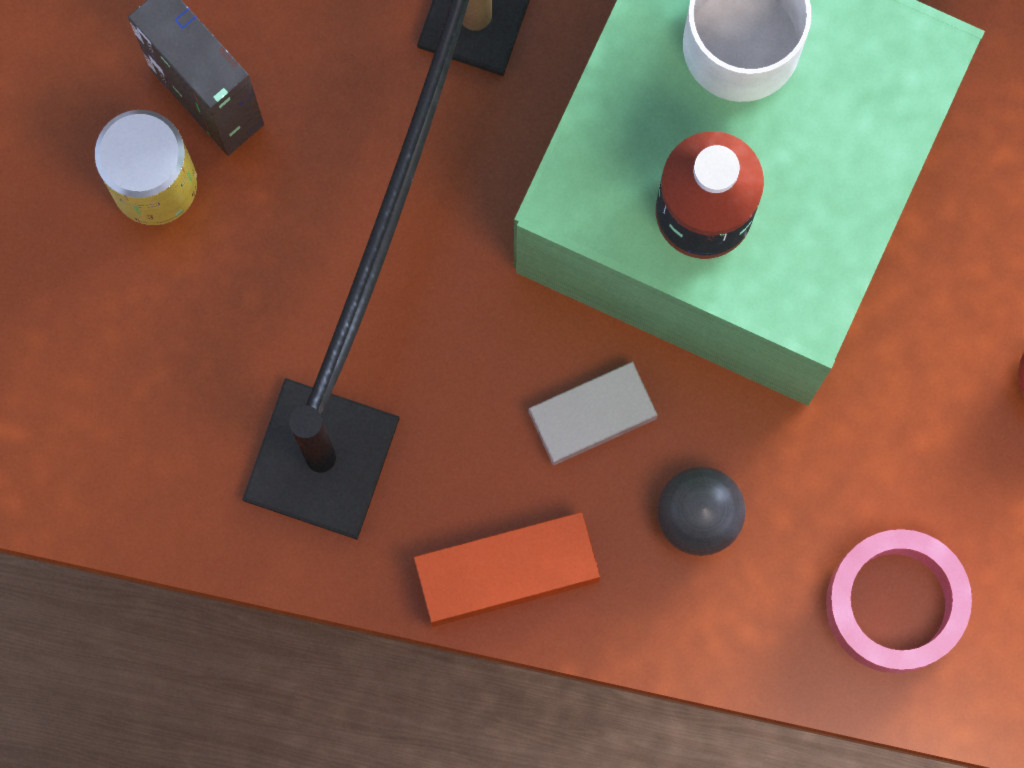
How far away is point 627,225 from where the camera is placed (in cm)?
263.7

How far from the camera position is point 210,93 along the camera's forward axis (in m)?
2.675

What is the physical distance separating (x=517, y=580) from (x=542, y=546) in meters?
0.031

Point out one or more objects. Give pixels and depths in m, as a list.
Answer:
- block (592,413): 2.797 m
- can (146,167): 2.725 m

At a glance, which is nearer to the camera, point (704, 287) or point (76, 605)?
point (704, 287)

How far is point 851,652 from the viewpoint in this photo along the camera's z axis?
2776 mm

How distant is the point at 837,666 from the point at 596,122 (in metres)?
0.465

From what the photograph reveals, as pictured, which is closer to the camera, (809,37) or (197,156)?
(809,37)

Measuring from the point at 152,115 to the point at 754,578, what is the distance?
570 mm

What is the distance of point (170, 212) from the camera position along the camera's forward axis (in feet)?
9.210

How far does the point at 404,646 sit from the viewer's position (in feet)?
11.828

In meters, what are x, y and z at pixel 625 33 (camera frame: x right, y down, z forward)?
(0.081, -0.251, 2.656)

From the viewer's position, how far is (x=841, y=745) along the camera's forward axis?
359.3cm

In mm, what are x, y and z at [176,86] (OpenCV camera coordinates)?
(-251, -222, 2774)

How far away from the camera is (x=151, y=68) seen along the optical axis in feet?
9.322

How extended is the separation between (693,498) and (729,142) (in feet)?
1.110

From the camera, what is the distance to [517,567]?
2.762m

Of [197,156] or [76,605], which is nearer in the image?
[197,156]
